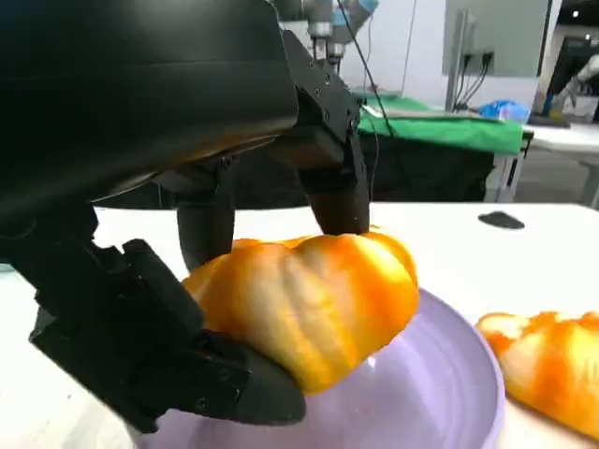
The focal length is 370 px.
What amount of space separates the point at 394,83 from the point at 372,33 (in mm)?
293

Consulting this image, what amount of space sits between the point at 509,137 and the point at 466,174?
0.115 metres

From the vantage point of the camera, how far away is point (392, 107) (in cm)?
113.9

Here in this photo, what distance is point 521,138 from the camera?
2.664 ft

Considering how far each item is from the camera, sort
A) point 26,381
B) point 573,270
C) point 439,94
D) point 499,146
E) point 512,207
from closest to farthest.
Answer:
point 26,381
point 573,270
point 512,207
point 499,146
point 439,94

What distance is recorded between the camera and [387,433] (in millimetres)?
178

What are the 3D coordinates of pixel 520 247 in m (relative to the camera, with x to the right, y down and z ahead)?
(0.247, 0.025, 0.419)

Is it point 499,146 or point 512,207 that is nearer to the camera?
point 512,207

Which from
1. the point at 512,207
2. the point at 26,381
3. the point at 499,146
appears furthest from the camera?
the point at 499,146

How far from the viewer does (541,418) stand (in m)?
0.193

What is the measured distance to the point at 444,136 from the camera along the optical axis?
788mm

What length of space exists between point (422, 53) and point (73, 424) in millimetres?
2256

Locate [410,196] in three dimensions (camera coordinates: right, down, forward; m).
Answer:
(0.243, -0.067, 0.847)

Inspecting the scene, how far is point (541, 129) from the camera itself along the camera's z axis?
1.178 meters

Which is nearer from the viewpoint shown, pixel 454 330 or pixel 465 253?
pixel 454 330

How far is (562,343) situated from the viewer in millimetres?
192

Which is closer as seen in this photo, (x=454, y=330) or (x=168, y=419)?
(x=168, y=419)

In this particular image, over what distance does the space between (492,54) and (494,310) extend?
1235 mm

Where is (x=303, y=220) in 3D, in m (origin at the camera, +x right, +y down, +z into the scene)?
(-0.001, -0.007, 0.469)

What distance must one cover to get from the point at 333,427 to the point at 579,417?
12.1 cm

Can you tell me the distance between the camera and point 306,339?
10.7 cm

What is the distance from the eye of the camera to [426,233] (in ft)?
1.464

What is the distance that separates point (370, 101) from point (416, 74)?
3.593ft
